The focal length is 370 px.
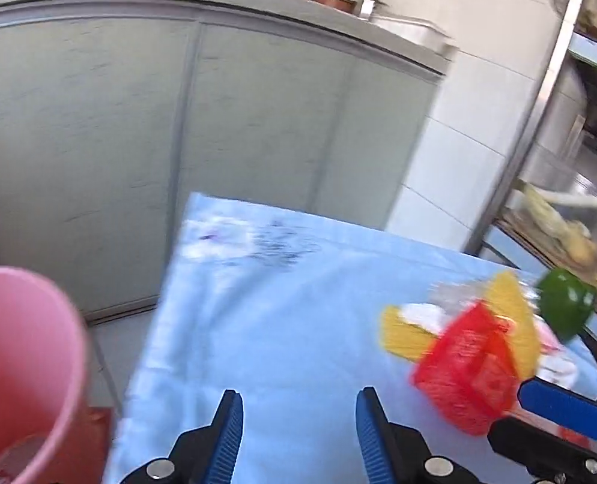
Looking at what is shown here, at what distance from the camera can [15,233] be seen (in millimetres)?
550

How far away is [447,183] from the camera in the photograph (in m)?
1.083

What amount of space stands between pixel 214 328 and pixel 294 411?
0.088m

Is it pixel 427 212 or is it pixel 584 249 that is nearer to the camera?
pixel 584 249

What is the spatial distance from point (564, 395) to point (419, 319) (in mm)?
171

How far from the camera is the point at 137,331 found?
826 mm

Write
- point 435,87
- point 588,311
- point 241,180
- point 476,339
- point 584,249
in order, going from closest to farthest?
point 476,339 → point 588,311 → point 584,249 → point 241,180 → point 435,87

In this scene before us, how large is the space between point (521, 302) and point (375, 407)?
209 mm

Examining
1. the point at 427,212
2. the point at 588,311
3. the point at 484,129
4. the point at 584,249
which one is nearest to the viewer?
the point at 588,311

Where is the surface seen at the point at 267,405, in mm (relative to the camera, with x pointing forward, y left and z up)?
(220, 20, -105)

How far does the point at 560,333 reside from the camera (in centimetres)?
36.0

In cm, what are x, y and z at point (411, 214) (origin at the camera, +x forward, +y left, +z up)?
(120.7, -37.9, 10.1)

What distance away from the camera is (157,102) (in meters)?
0.616

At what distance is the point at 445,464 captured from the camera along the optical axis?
7.0 cm

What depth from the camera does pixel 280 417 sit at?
21.5 cm

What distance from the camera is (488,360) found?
22.5 cm

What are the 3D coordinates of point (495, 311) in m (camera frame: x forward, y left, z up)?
(0.230, -0.139, -0.044)

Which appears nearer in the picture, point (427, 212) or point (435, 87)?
point (435, 87)

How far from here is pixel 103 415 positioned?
1.261 ft

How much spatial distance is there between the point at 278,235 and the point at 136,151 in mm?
418

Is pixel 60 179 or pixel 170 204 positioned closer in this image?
pixel 60 179

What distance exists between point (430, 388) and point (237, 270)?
0.190 meters

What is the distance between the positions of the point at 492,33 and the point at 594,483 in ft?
3.770
